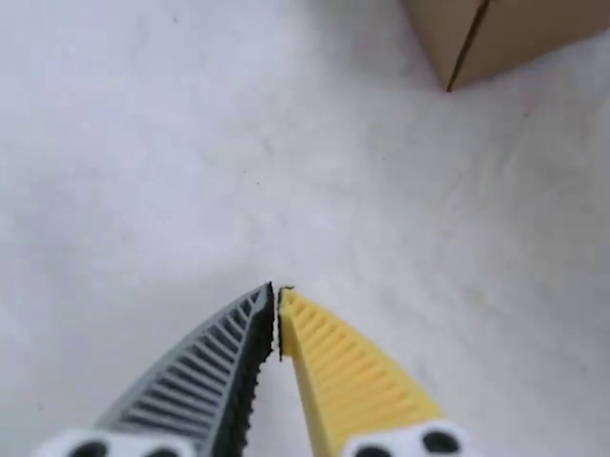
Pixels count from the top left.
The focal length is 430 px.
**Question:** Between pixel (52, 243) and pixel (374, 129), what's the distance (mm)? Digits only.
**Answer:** 129

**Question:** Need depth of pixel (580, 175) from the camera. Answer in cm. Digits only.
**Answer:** 14.0

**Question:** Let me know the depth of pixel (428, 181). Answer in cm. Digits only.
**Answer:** 14.8

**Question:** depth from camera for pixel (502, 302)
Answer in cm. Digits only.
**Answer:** 13.8

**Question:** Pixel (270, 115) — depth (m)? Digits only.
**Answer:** 0.161

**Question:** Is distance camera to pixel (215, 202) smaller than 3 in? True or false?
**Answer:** false

